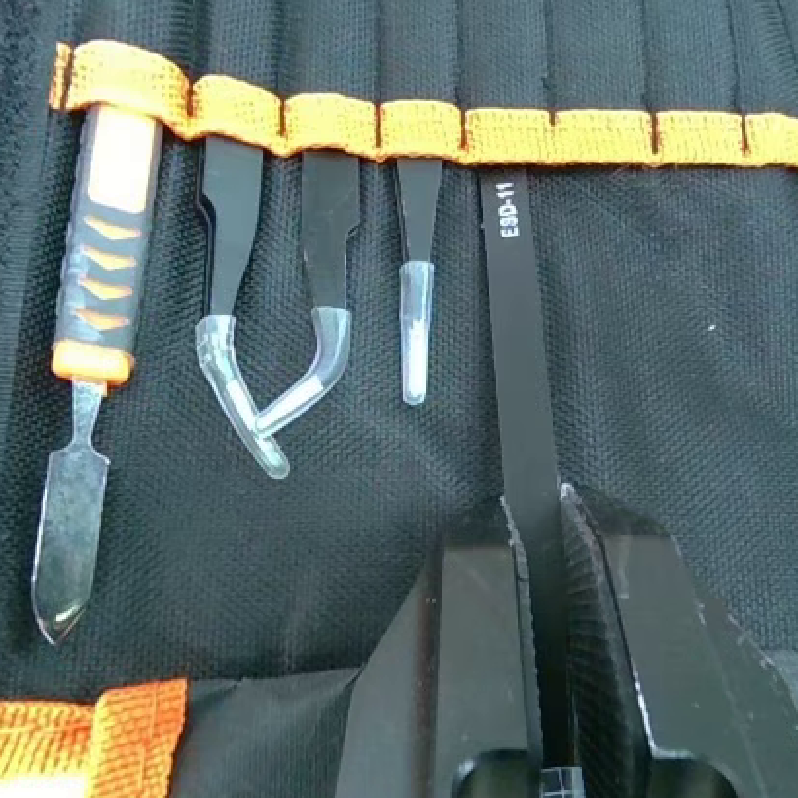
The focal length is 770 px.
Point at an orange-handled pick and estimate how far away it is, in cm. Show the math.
Location: (119, 148)
Endpoints: (56, 643), (123, 112)
Span in pixels = sqrt((123 - 56)^2 + (643 - 112)^2) = 535 px
Actual span: about 7.4 cm
Depth = focal length * actual span / span in pixels = 770 * 7.4 / 535 = 10.7 cm
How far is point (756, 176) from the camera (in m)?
0.131
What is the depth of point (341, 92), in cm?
12.1
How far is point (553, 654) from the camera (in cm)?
8.9
